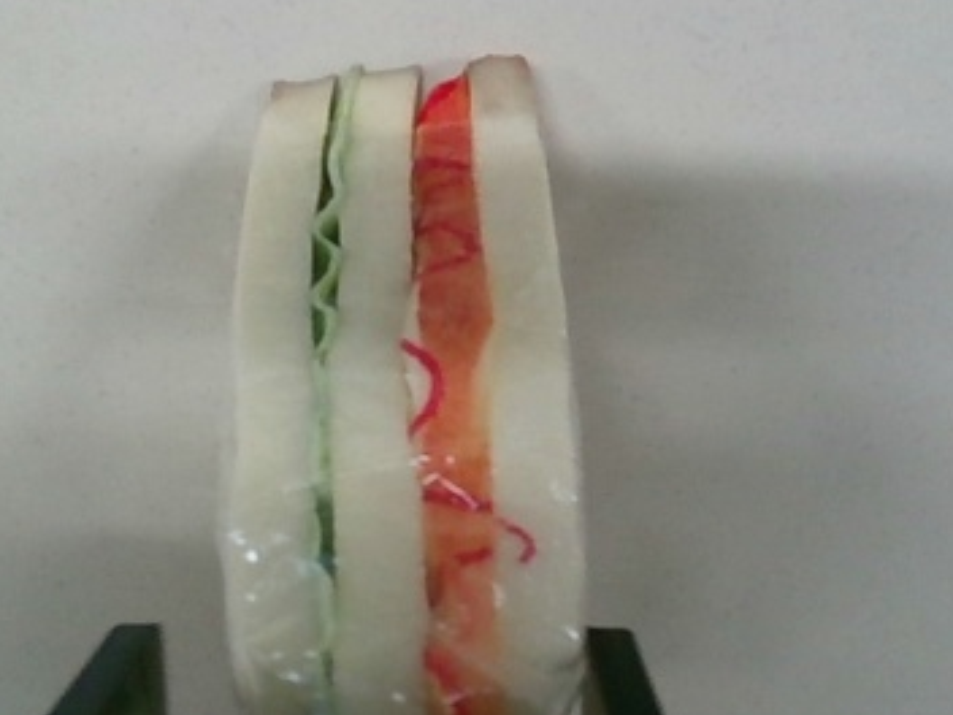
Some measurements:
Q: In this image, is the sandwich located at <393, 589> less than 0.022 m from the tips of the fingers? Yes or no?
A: No
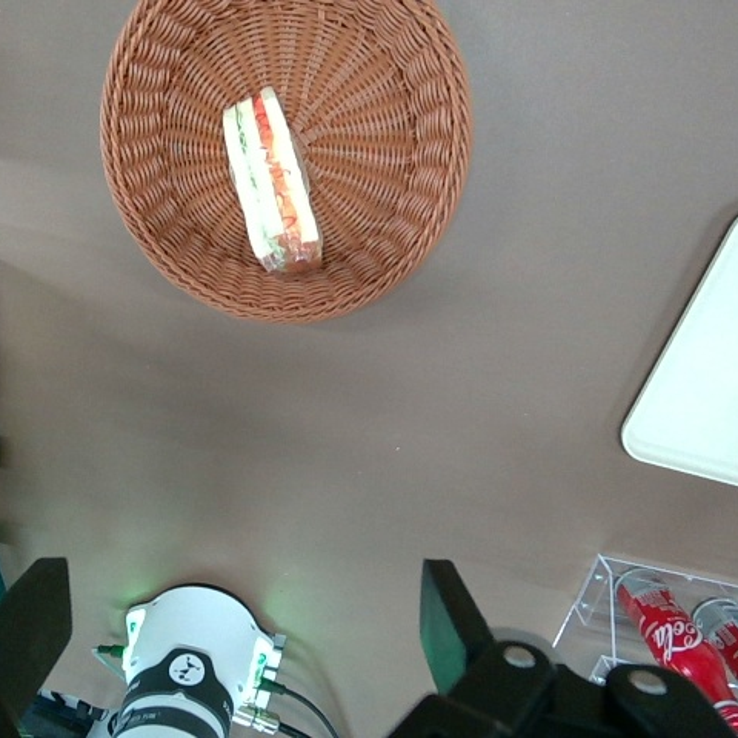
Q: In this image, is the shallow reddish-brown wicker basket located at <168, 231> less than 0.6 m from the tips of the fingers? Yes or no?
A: Yes
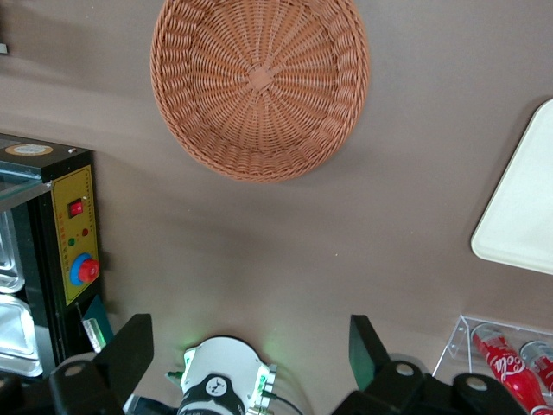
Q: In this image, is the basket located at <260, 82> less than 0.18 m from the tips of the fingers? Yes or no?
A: No
